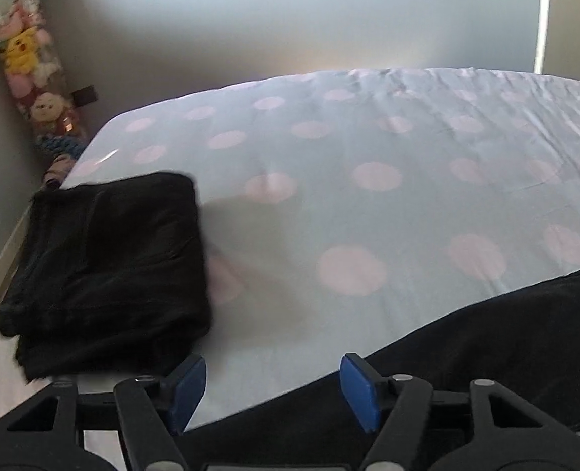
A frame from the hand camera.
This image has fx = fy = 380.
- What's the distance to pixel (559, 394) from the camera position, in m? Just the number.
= 0.257
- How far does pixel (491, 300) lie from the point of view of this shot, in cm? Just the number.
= 34.4
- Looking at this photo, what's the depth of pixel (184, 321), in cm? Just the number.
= 32.1
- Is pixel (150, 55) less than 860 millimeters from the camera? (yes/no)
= no
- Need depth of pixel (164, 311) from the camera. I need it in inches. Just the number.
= 12.9
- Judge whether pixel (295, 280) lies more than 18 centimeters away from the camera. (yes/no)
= yes
